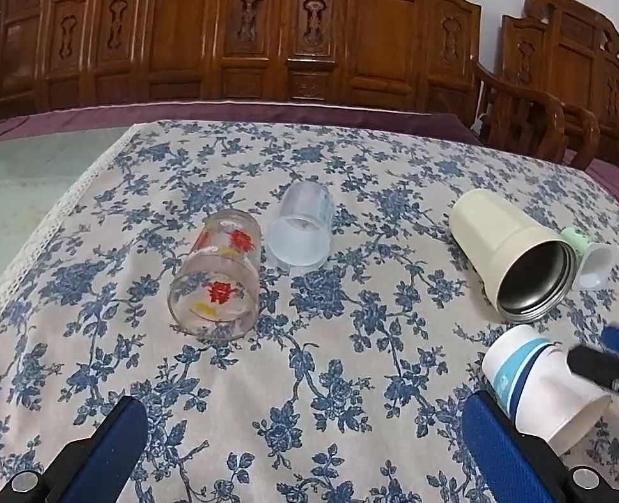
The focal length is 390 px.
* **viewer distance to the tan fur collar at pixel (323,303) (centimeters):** Not in view
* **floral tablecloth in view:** Yep
